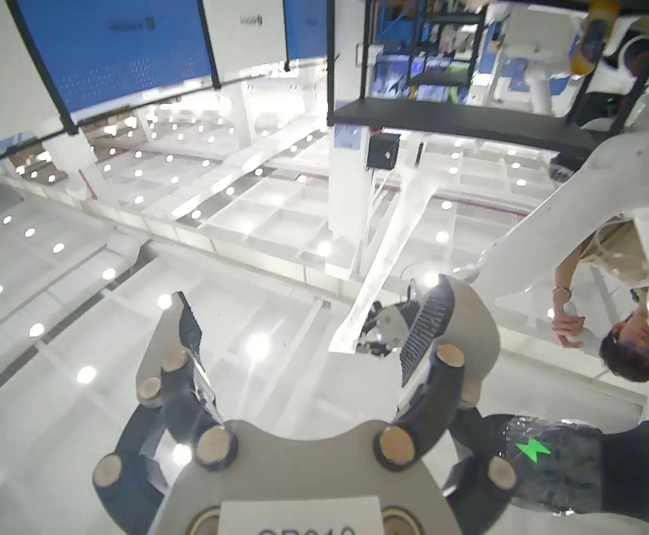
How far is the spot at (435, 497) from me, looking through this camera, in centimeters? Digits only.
5.0
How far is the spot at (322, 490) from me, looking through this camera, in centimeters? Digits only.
5.2
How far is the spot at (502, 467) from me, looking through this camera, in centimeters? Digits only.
6.4
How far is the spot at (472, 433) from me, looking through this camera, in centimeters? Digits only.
7.2
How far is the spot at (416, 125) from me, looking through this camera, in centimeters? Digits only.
75.0
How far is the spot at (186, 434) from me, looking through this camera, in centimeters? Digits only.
6.3
